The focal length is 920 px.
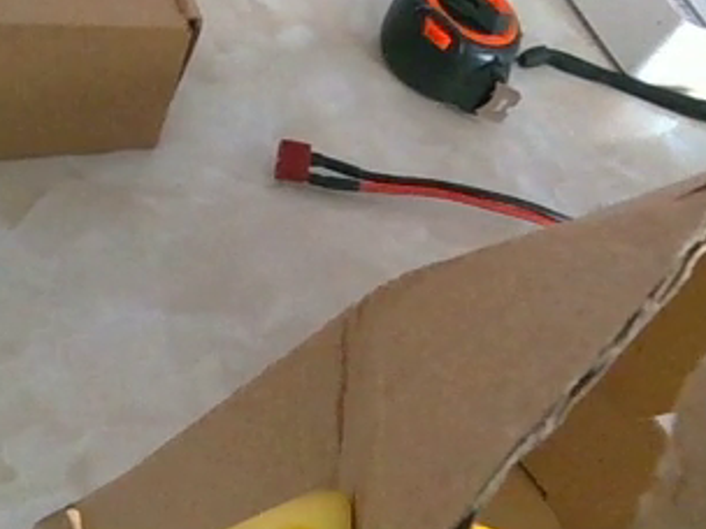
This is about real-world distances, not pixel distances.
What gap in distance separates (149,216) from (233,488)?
166 millimetres

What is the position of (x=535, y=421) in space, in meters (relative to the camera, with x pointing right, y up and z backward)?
(0.012, -0.010, -0.062)

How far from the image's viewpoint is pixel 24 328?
0.25 meters

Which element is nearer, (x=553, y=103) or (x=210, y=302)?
(x=210, y=302)

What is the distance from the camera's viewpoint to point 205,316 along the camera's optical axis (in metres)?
0.27

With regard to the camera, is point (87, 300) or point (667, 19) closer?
point (87, 300)

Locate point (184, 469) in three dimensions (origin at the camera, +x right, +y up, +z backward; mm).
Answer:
(-27, -33, -149)

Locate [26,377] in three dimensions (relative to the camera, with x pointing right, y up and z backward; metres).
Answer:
(-0.085, -0.029, -0.240)

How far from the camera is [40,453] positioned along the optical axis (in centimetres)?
23.1

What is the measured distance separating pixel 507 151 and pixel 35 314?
0.21 meters

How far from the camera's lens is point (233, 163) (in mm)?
313

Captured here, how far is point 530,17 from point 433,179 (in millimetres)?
147

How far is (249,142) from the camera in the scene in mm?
321

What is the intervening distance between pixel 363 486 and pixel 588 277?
31 millimetres

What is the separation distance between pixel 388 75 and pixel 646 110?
0.15 m

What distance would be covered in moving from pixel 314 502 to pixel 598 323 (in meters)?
0.04

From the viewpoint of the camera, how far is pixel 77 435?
237 mm

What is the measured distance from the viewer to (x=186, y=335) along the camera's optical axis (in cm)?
26.8

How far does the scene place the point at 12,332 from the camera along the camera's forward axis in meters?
0.24

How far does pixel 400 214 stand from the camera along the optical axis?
33.4cm
